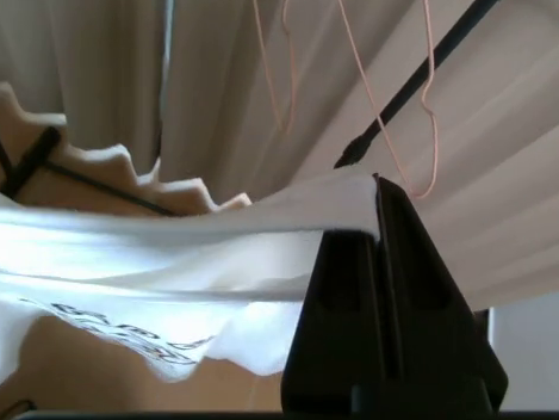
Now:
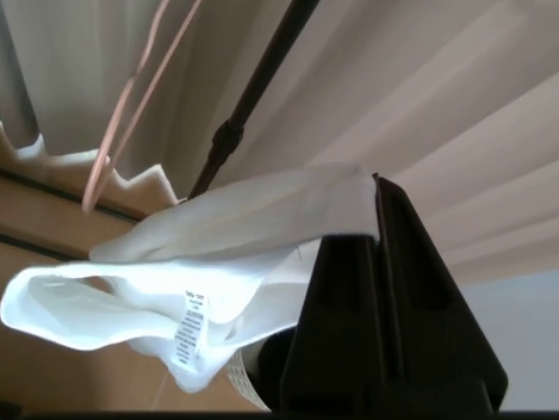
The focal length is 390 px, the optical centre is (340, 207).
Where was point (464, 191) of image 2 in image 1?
[529, 200]
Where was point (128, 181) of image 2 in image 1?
[219, 206]
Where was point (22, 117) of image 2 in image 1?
[149, 149]
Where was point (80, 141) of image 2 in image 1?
[187, 169]
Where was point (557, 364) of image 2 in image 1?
out of view
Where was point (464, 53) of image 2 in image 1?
[535, 78]
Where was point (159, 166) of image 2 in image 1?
[244, 194]
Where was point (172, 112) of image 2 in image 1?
[271, 141]
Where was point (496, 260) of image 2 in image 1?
[557, 270]
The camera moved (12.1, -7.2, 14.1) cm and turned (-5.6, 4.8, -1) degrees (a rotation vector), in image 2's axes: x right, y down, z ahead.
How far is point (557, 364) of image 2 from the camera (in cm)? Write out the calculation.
Same point in image 1: out of view, so can't triangulate
Depth ≈ 101.5 cm
